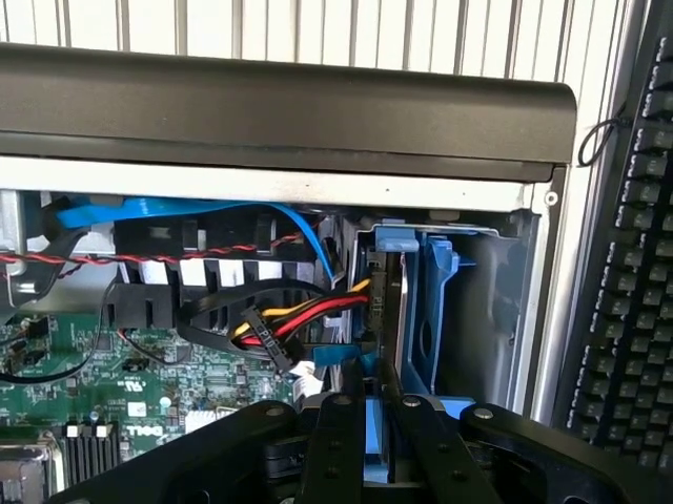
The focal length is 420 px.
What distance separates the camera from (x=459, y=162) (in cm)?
14.8

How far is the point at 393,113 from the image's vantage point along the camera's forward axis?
14.2 cm

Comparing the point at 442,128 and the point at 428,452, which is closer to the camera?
the point at 428,452

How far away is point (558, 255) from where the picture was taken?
345 mm

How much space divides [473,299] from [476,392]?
47 mm

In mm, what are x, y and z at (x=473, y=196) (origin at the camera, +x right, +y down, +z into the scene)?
(50, -22, 151)

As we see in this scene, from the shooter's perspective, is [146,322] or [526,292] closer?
[526,292]

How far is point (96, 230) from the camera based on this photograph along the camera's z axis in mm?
212

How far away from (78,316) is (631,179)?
424 mm

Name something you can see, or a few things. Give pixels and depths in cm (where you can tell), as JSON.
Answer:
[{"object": "flat blue data cable", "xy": [217, 206]}, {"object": "black keyboard", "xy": [643, 273], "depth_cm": 31.2}, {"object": "disk", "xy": [392, 316], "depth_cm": 17.8}]

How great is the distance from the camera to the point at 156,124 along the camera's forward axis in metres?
0.138

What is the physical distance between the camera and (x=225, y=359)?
31.6cm

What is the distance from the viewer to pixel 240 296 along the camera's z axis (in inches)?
8.55

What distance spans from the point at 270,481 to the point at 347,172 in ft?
0.327

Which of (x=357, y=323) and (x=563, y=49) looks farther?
(x=563, y=49)

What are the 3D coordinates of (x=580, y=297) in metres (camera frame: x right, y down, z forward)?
(0.207, 0.035, 0.347)

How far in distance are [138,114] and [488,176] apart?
124 mm

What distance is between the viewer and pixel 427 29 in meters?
0.304
